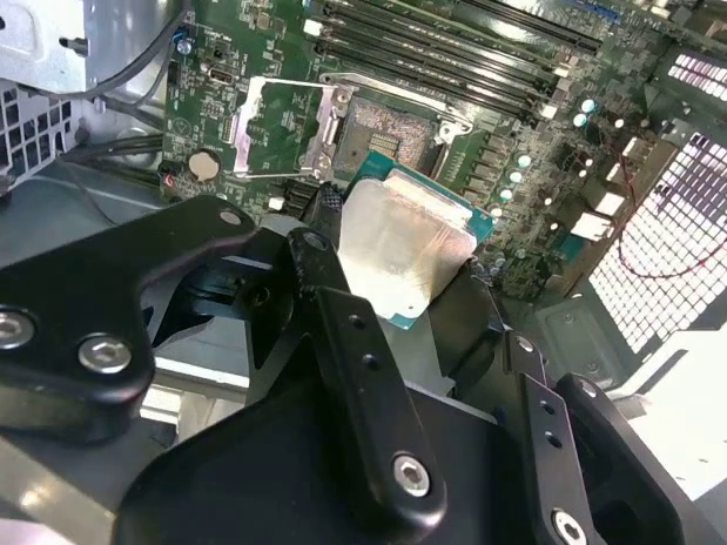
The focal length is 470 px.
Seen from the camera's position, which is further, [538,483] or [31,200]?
[31,200]

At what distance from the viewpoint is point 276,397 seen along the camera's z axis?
0.073 meters

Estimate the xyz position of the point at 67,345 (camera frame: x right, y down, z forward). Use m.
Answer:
(-0.037, 0.009, 0.058)

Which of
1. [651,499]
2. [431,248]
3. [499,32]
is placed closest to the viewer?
[651,499]

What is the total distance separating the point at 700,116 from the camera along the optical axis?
25.8 centimetres

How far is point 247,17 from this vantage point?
0.885ft

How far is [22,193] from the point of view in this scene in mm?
304

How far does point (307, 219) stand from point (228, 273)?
46mm

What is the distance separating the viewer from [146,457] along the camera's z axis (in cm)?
6.0

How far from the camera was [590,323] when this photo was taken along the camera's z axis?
30.2cm

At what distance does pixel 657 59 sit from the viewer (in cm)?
27.7

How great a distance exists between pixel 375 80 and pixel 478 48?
0.064m

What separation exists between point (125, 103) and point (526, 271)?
318 millimetres

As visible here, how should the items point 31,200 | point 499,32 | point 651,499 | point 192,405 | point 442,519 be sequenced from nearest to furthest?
point 442,519 < point 651,499 < point 499,32 < point 31,200 < point 192,405

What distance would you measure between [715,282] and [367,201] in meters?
0.199

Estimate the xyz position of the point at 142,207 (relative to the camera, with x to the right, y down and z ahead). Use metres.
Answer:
(-0.158, -0.047, 0.332)

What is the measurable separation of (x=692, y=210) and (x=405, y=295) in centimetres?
19.9

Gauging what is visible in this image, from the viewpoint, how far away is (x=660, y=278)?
0.263 m

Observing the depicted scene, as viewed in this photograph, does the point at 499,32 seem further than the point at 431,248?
Yes

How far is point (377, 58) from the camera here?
0.917 feet

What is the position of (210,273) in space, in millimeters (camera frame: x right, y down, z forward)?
(-33, 0, 100)

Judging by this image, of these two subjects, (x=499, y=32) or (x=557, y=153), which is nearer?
(x=499, y=32)

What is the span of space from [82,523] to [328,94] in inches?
10.62
